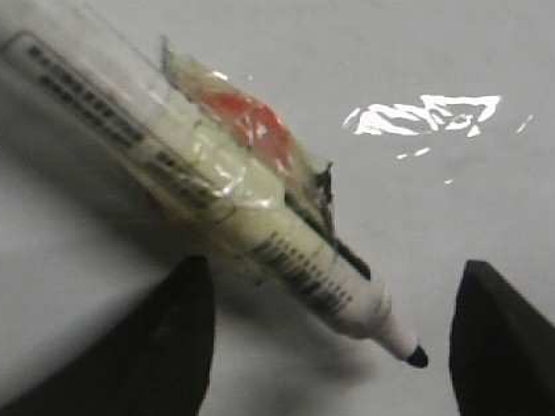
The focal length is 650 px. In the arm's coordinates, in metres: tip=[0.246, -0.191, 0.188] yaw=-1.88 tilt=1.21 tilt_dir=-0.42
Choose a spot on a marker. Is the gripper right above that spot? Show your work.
Marker: pixel (182, 173)
Going straight down, the gripper lands at: (331, 313)
Gap right in the image: about -0.032 m
Gap up in the image: about 0.005 m
Image right, in the arm's axes = (cos(yaw), sin(yaw)) = (cos(-1.88), sin(-1.88)) = (-0.304, -0.953)
Image up, in the arm's axes = (-sin(yaw), cos(yaw)) = (0.953, -0.304)
Move = gap right * image right + gap up * image up = -0.032 * (-0.304, -0.953) + 0.005 * (0.953, -0.304) = (0.014, 0.029) m
New position = tip + move = (0.246, -0.191) + (0.014, 0.029) = (0.260, -0.162) m
Length of the move = sqrt(0.014^2 + 0.029^2) = 0.032 m
Lined up (within 0.02 m)? 0.032 >= 0.02, so no
